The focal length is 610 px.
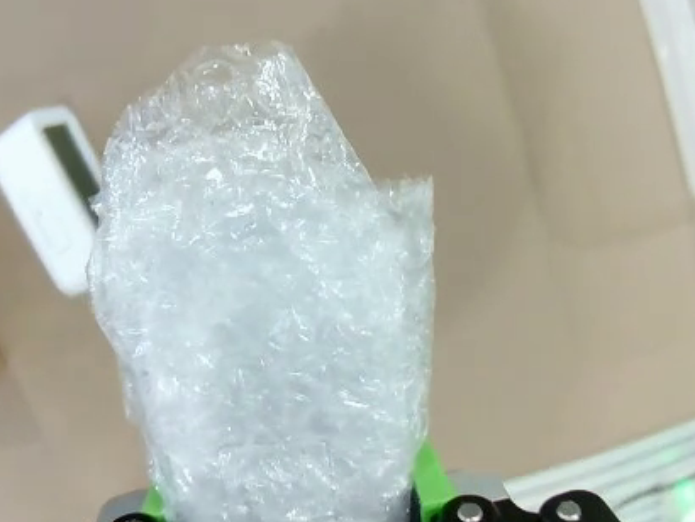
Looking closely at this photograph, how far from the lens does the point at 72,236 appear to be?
0.407 meters

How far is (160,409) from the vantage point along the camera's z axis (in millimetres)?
99

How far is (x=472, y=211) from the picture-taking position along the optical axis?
0.466 meters

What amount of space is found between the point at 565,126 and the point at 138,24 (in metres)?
0.335

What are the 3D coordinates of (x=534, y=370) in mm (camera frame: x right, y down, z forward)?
(160, 92, 503)

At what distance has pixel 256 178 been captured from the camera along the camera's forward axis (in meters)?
0.094

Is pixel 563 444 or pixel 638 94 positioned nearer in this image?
pixel 638 94

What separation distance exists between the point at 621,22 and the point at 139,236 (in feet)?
1.467

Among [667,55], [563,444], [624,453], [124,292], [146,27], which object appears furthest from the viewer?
[624,453]

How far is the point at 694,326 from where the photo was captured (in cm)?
48.8

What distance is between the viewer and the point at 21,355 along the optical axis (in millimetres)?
515

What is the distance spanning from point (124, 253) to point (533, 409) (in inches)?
19.11

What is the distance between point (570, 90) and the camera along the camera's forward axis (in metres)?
0.437

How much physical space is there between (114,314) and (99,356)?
46.3 centimetres

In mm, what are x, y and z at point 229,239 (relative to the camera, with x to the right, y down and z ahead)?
(-18, -3, 93)

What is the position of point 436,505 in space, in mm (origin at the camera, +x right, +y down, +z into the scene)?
(17, 46, 110)

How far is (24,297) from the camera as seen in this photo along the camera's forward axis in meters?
0.498

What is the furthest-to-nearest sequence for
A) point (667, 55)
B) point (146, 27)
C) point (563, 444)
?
point (563, 444)
point (146, 27)
point (667, 55)

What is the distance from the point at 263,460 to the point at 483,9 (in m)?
0.405

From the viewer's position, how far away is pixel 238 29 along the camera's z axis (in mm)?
431

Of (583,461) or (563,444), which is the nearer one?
(563,444)

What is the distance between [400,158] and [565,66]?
0.477 ft

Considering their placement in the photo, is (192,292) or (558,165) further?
(558,165)
